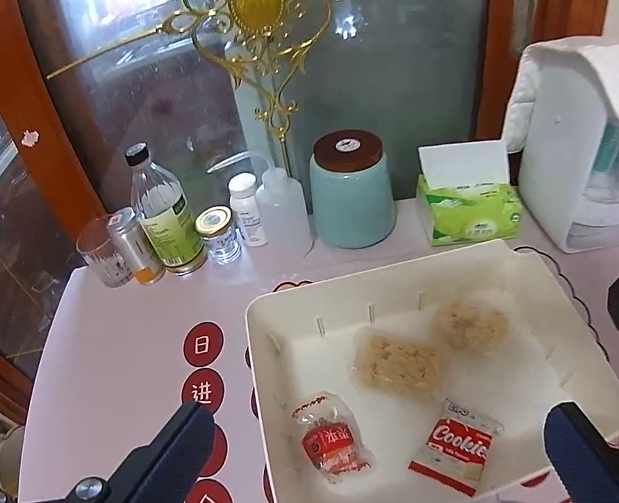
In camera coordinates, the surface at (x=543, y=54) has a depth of 0.37 metres.
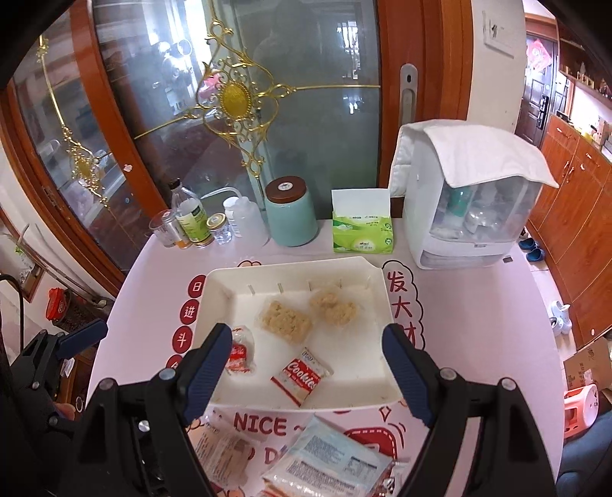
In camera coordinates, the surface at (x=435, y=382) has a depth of 0.07 metres.
